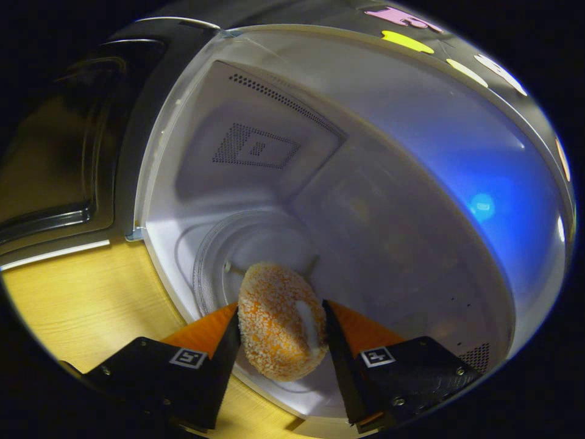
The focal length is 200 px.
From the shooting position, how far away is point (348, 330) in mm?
92

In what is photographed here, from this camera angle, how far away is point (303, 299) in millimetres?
116

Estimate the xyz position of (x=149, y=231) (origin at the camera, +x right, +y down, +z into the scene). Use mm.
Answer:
(-140, 12, 156)

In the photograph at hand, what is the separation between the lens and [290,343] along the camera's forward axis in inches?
3.54

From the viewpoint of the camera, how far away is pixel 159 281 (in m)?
0.165

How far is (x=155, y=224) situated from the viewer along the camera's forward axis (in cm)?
16.3

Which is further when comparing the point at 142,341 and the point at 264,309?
the point at 264,309

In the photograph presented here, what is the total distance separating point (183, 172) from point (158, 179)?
2.5 centimetres

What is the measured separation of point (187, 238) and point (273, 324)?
137 millimetres

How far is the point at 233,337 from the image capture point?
97mm

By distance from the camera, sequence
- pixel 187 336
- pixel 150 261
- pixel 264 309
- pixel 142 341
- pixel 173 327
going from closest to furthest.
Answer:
pixel 142 341
pixel 187 336
pixel 264 309
pixel 173 327
pixel 150 261

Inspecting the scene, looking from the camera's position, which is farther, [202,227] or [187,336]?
[202,227]

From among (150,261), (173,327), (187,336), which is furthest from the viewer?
(150,261)

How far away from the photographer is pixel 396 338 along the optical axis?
0.076 metres

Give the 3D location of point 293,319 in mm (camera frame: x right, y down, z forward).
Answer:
(1, 67, 102)

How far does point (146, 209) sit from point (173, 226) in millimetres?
39

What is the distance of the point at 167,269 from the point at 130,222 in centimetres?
7.4

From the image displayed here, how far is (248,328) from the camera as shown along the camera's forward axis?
100 mm

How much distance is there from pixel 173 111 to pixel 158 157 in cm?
4.2

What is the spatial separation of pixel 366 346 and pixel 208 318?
9.7 cm

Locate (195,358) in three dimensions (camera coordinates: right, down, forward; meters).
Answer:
(-0.040, 0.067, 0.055)

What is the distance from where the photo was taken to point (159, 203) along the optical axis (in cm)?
15.3

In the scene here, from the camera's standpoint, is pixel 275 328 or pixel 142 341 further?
pixel 275 328
